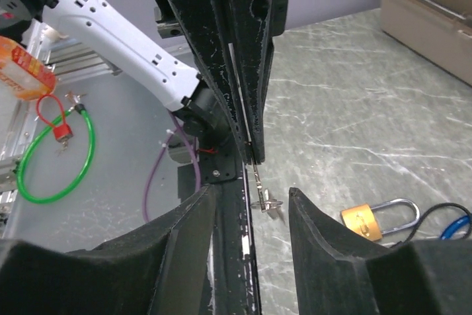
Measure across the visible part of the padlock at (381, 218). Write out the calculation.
Actual size ~ 4.6 cm
Edges: (378, 204), (386, 233)
Size in pixels = sqrt((386 - 378)**2 + (233 - 204)**2) = 30 px
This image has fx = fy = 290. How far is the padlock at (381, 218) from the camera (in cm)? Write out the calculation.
Distance from the camera = focal length * actual size / size in pixels = 290 * 4.6 / 30 = 44.5 cm
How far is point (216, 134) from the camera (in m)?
0.52
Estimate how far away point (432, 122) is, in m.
0.50
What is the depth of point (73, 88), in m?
0.73
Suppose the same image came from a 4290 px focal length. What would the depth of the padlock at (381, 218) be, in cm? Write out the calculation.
Distance from the camera = focal length * actual size / size in pixels = 4290 * 4.6 / 30 = 657.8 cm
